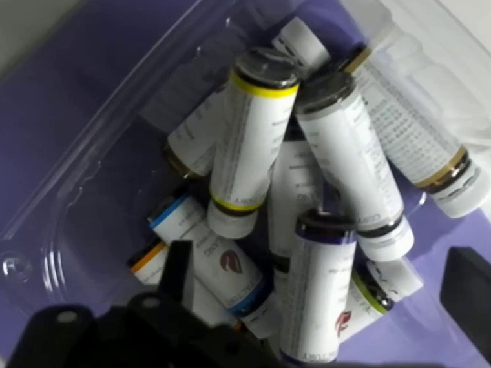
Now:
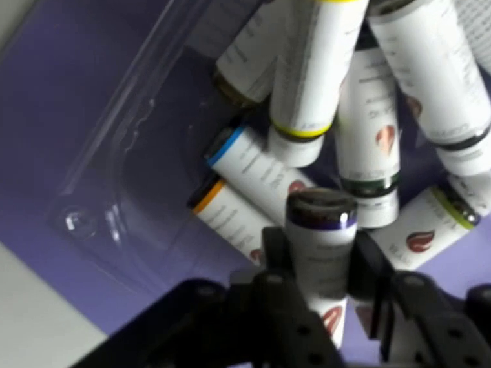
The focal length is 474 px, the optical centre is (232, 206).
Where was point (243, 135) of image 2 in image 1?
[184, 203]
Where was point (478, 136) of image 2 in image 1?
[390, 226]
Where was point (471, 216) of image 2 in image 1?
[385, 301]
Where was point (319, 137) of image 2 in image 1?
[252, 213]
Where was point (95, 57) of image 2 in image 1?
[56, 117]
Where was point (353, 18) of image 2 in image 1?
[280, 112]
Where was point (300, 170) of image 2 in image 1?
[233, 241]
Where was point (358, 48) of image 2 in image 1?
[287, 139]
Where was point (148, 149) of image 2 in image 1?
[95, 207]
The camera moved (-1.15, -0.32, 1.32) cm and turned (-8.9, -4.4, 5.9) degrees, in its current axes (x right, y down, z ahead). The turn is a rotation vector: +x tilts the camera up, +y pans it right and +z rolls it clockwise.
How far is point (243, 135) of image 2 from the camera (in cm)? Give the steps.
Match in image 1: (184, 203)
Lens distortion: small
Without the rotation = (184, 203) rotated by (8.9, 4.4, -5.9) degrees = (216, 132)
Parallax in x = 216 - 243 = -27 px
Pixels from centre = 216 - 232 = -16 px
Depth = (focal length * move right - pixels from centre * move ahead) / parallax = (474 * (-1.15) - (-16) * 1.32) / (-27) = (-545.1 - (-21.12)) / (-27) = -523.98 / (-27) = 19.4 cm
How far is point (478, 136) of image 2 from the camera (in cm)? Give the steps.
Match in image 1: (390, 226)
Lens distortion: small
Without the rotation = (390, 226) rotated by (8.9, 4.4, -5.9) degrees = (431, 133)
Parallax in x = 431 - 478 = -47 px
Pixels from centre = 431 - 232 = 199 px
Depth = (focal length * move right - pixels from centre * move ahead) / parallax = (474 * (-1.15) - 199 * 1.32) / (-47) = (-545.1 - 262.68) / (-47) = -807.78 / (-47) = 17.2 cm
